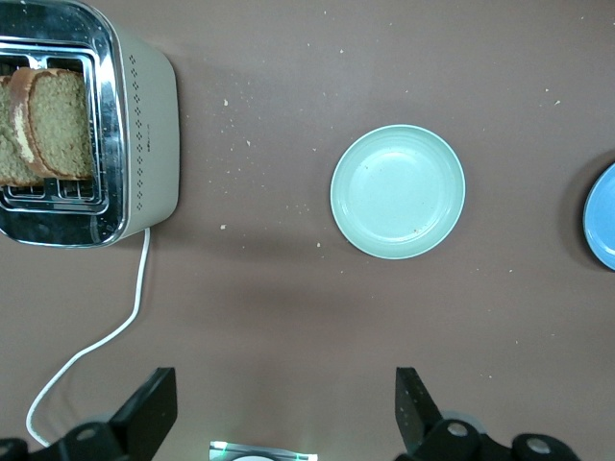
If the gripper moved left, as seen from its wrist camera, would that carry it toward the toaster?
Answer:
yes
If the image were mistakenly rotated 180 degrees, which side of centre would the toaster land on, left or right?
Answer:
right
